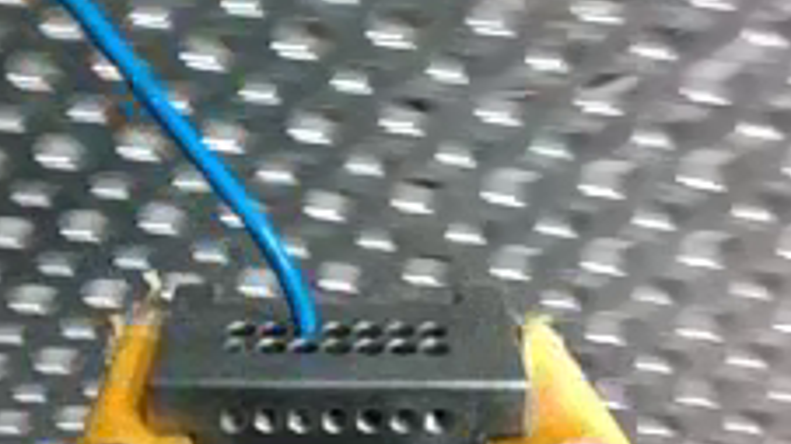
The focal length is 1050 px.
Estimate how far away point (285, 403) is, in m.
0.115
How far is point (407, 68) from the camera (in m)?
0.218
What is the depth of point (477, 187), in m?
0.230
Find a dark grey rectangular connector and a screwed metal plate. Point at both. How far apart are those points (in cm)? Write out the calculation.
Dark grey rectangular connector: at (383, 393), depth ≈ 11.4 cm
Screwed metal plate: at (596, 22), depth ≈ 20.7 cm
Difference in the image plane ≈ 7.4 cm
Depth difference = 20.7 - 11.4 = 9.3 cm
Total distance = √(difference in the image plane² + depth difference²) = √(7.4² + 9.3²) = 11.9 cm
